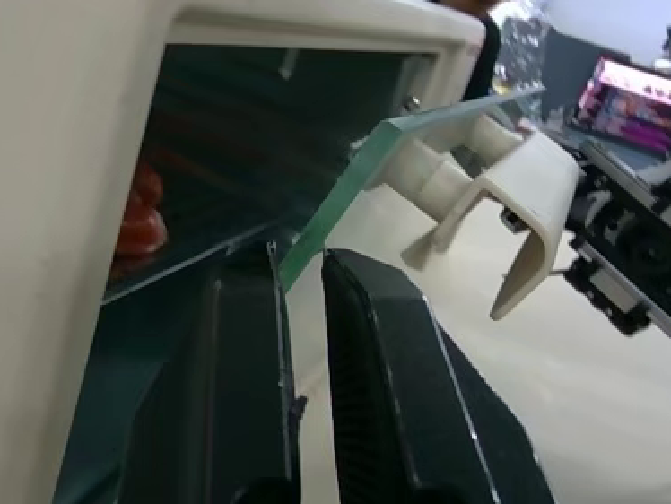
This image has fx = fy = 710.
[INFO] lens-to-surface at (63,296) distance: 9.7 cm.
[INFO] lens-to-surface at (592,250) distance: 30.3 cm.
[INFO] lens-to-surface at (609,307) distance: 30.5 cm.
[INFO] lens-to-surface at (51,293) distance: 9.7 cm.
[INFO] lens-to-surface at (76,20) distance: 8.7 cm.
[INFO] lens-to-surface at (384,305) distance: 7.8 cm.
